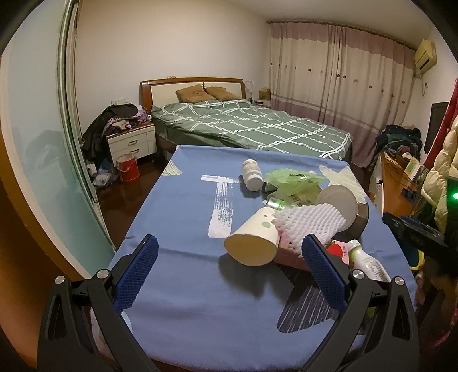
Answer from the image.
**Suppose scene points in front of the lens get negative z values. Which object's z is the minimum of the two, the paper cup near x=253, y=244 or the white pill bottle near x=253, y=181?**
the white pill bottle

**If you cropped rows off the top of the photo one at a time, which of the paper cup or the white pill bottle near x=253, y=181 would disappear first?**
the white pill bottle

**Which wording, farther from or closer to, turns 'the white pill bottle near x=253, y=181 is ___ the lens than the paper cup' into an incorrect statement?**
closer to

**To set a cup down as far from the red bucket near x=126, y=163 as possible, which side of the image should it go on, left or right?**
right

